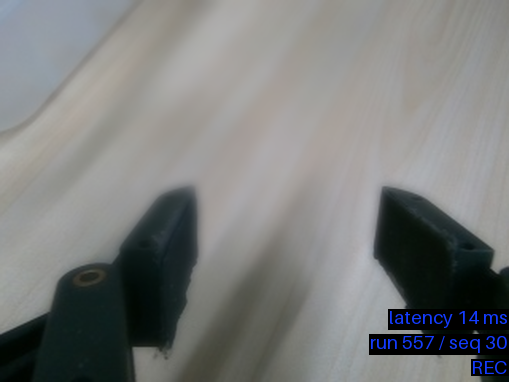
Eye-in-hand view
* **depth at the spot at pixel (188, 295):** 4.9 inches
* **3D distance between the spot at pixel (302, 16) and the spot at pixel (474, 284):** 6.4 inches
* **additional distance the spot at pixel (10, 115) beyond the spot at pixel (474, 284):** 2.5 inches
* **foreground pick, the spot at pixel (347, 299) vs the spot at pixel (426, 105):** the spot at pixel (347, 299)
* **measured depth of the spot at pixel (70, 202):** 5.1 inches
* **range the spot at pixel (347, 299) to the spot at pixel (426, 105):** 4.3 inches
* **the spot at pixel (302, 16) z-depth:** 7.2 inches
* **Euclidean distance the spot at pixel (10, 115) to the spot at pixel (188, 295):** 3.8 inches
